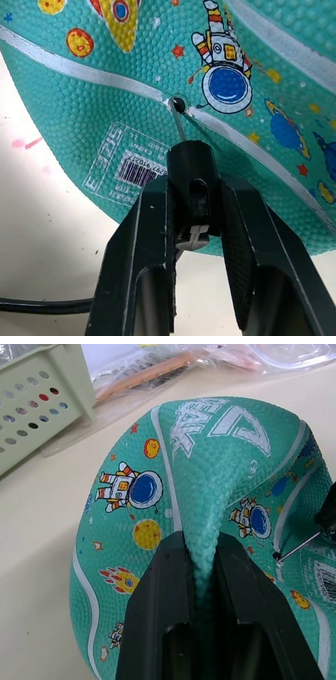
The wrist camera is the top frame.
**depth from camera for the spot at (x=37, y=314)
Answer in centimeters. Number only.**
17.0

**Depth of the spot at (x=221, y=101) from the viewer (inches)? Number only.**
4.3

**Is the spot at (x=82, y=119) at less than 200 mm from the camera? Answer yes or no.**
yes

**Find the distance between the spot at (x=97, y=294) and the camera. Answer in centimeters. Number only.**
5.7

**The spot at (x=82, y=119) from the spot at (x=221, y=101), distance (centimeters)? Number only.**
5.7

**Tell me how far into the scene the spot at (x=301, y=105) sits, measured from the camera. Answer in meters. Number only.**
0.073

